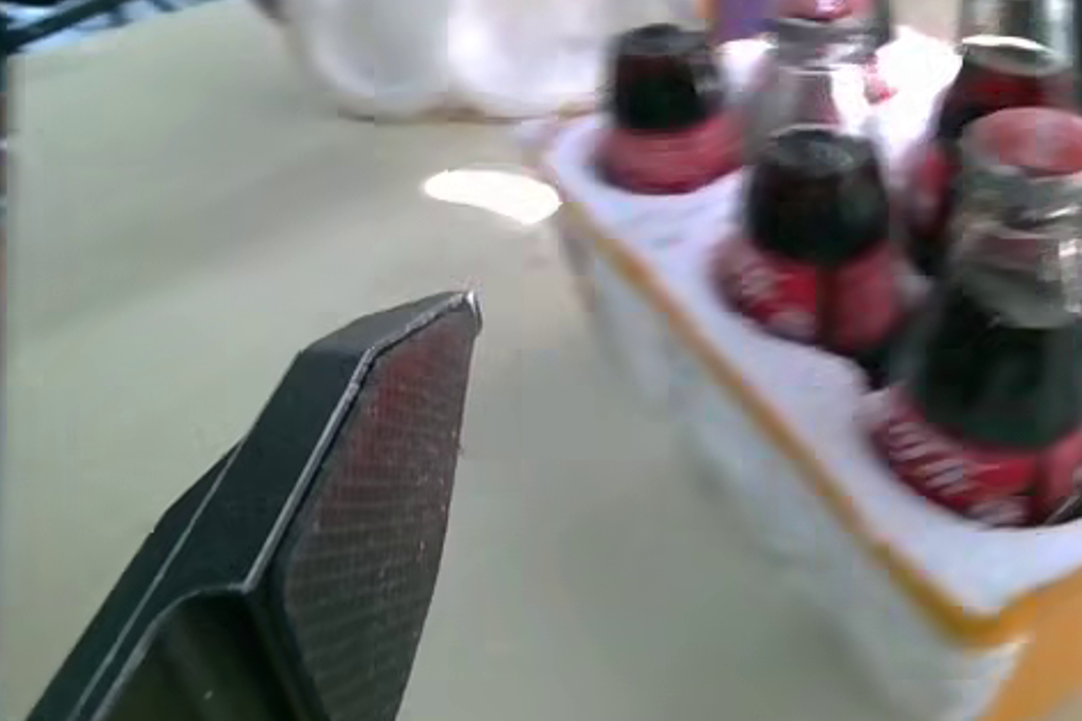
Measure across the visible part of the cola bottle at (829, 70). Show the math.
Actual span ≈ 3.0 cm
Edges: (757, 72), (868, 70)
Span in the image = sqrt((868 - 757)^2 + (72 - 70)^2) = 111 px
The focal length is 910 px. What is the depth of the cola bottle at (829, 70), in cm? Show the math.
Depth = focal length * actual span / span in the image = 910 * 3.0 / 111 = 24.6 cm
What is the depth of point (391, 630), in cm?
7.4
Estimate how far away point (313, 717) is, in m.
0.062
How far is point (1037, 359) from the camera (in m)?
0.195
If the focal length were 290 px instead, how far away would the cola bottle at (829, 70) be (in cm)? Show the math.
Depth = focal length * actual span / span in the image = 290 * 3.0 / 111 = 7.8 cm
